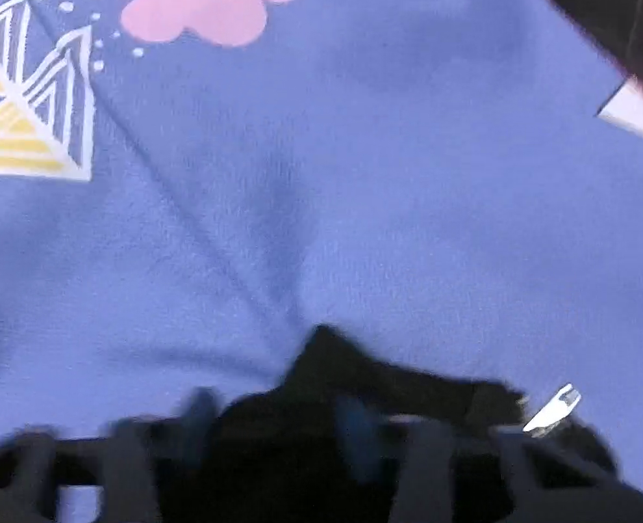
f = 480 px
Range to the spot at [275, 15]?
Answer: About 20.3 centimetres
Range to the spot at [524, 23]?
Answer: About 22.6 centimetres
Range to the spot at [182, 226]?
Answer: About 18.6 centimetres
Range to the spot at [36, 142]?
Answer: About 18.1 centimetres
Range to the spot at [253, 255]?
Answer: About 18.5 centimetres
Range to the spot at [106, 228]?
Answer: About 18.5 centimetres
